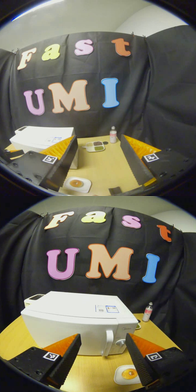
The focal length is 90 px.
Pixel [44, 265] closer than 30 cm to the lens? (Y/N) N.
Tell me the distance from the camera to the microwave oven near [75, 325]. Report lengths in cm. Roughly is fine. 23 cm.
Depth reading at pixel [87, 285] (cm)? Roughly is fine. 69 cm.
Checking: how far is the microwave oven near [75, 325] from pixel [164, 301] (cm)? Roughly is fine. 83 cm.
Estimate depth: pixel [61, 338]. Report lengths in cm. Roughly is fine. 24 cm.
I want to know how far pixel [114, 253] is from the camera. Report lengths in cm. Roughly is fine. 60 cm.
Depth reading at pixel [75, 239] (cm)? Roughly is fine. 58 cm.
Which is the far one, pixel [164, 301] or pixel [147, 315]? Pixel [164, 301].
